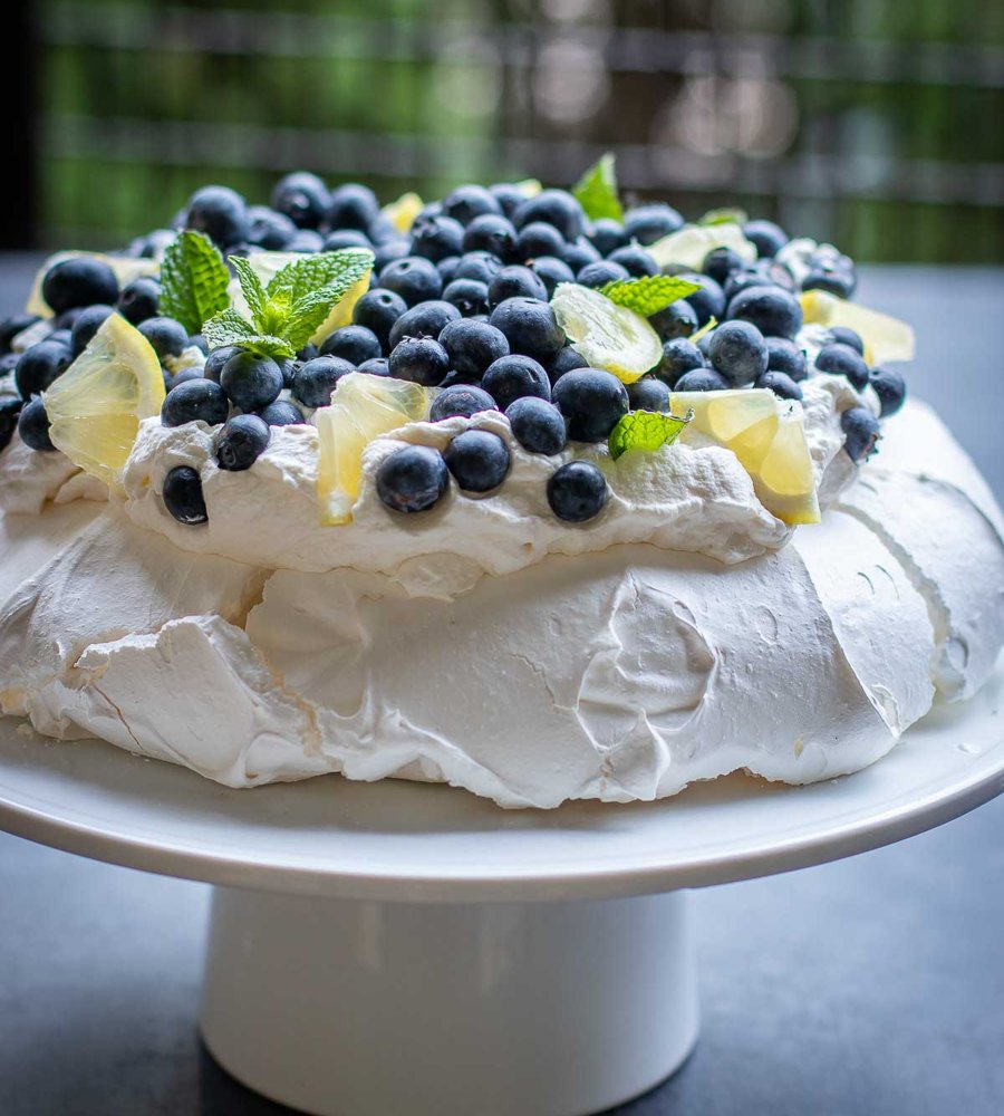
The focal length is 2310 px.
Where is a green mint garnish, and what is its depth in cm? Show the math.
Pixel: (193, 280)
Edge pixels: (192, 231), (194, 333)
Apparent size = √((194 − 192)² + (333 − 231)²) = 102 px
Real size ≈ 2.6 cm
Distance from the camera = focal length × real size / apparent size = 2310 × 2.6 / 102 = 58.9 cm
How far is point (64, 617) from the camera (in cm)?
53.7
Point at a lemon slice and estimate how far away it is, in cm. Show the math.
Pixel: (105, 398)
Edge pixels: (83, 468), (129, 325)
Apparent size = √((129 − 83)² + (468 − 325)²) = 150 px
Real size ≈ 3.6 cm
Distance from the camera = focal length × real size / apparent size = 2310 × 3.6 / 150 = 55.4 cm
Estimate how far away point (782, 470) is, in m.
0.54
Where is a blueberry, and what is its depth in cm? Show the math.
Pixel: (590, 403)
Edge pixels: (575, 369), (607, 436)
Apparent size = √((607 − 575)² + (436 − 369)²) = 74 px
Real size ≈ 1.7 cm
Distance from the camera = focal length × real size / apparent size = 2310 × 1.7 / 74 = 53.1 cm
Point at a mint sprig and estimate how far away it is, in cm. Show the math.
Pixel: (648, 292)
Edge pixels: (601, 294), (700, 289)
Apparent size = √((700 − 601)² + (294 − 289)²) = 99 px
Real size ≈ 2.4 cm
Distance from the camera = focal length × real size / apparent size = 2310 × 2.4 / 99 = 56.0 cm
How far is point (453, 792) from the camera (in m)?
0.51
